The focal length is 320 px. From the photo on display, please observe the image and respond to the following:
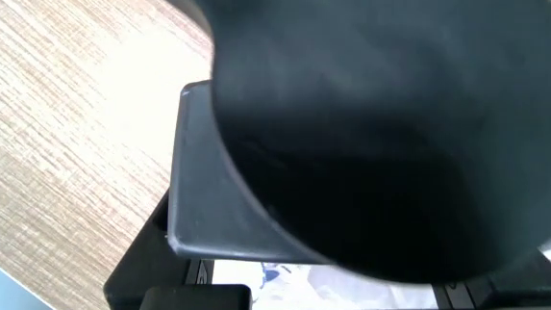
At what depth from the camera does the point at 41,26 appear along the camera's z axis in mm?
233

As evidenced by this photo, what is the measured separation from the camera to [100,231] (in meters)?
0.220

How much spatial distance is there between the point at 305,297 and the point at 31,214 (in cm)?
19.9

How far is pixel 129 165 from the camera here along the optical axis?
0.232m

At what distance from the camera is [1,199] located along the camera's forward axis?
209 millimetres

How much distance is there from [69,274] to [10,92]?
13.2 centimetres

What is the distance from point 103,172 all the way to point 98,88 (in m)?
0.064

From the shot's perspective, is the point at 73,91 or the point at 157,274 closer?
the point at 157,274

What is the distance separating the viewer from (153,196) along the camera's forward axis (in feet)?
0.765

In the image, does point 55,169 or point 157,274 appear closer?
point 157,274

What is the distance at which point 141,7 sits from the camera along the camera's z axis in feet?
0.835

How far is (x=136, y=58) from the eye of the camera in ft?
0.808

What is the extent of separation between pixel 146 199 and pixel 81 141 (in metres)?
0.062

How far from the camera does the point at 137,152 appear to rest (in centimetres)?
23.5

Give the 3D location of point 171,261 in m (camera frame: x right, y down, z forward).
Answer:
(-0.025, 0.026, 0.078)

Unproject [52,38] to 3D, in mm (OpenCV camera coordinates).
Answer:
(-165, -86, 233)

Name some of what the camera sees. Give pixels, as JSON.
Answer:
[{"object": "dark grey block", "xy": [202, 198]}, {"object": "bag", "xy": [236, 273]}]

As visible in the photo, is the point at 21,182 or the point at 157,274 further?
the point at 21,182
